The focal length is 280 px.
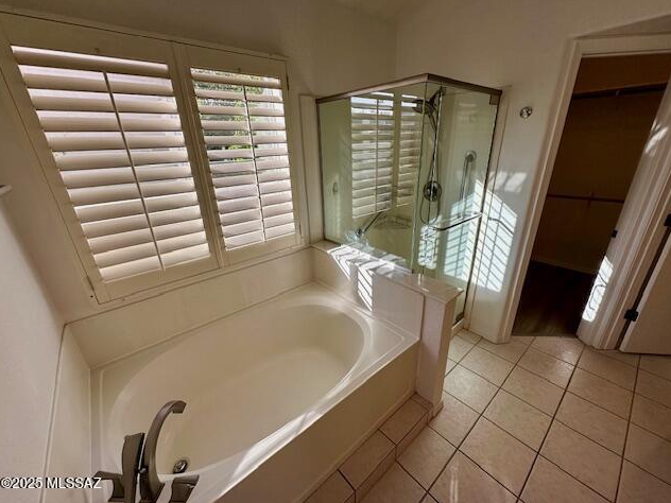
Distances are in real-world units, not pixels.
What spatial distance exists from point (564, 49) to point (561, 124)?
1.20 ft

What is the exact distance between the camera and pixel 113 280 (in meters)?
1.33

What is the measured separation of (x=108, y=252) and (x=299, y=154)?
1.16 metres

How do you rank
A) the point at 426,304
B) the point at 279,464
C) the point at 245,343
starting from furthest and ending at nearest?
the point at 245,343 > the point at 426,304 > the point at 279,464

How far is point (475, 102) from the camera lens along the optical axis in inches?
67.8

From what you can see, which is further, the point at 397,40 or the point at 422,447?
the point at 397,40

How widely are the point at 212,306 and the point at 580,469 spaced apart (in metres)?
2.07

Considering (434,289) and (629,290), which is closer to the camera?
(434,289)

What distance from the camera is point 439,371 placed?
1.51 metres

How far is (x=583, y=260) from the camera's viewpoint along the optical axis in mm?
3094

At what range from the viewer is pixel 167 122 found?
130 cm

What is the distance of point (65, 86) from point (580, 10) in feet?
7.54

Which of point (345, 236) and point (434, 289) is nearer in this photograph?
point (434, 289)

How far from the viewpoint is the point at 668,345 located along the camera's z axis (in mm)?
1897

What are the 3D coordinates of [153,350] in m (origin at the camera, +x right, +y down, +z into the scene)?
(-0.98, 0.53, 1.50)

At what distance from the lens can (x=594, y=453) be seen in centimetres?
138

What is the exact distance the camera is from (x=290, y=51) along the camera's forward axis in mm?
1623

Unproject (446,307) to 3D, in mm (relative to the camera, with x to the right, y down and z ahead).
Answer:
(537, 270, 1349)

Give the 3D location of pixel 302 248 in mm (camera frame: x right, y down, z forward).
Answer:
(-245, -19, 2041)

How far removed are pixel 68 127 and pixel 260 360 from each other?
153 centimetres

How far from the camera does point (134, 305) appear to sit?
1428 millimetres

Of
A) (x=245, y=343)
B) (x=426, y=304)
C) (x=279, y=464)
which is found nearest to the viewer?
(x=279, y=464)

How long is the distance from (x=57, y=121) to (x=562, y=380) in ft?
9.69
